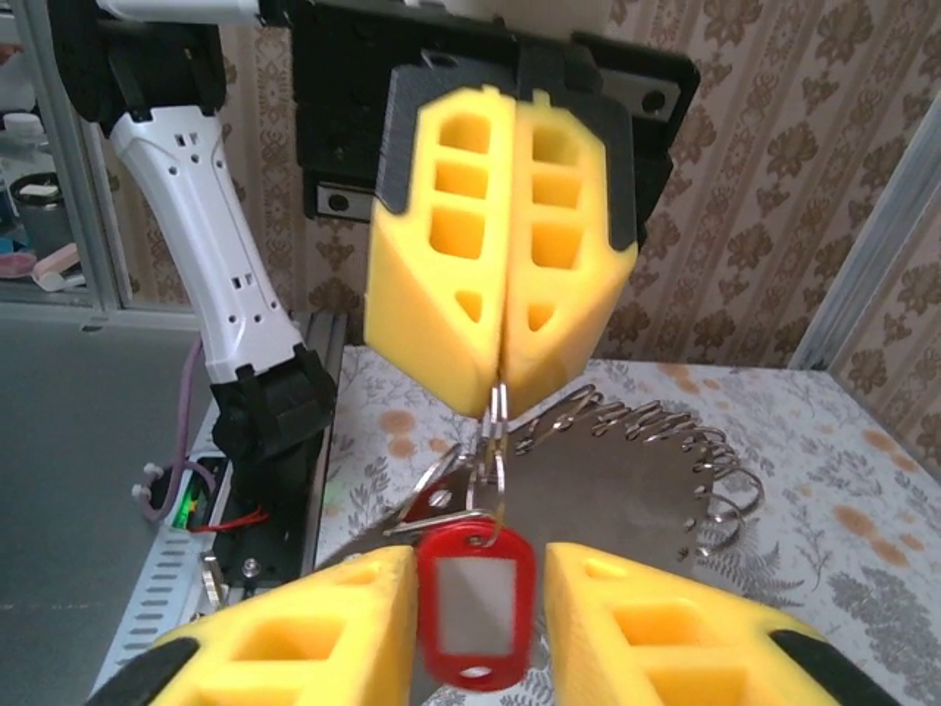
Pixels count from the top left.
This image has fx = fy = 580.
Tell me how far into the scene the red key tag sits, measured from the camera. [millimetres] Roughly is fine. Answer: 94 mm.
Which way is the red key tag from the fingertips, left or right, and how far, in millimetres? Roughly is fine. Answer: I'd say 1 mm left.
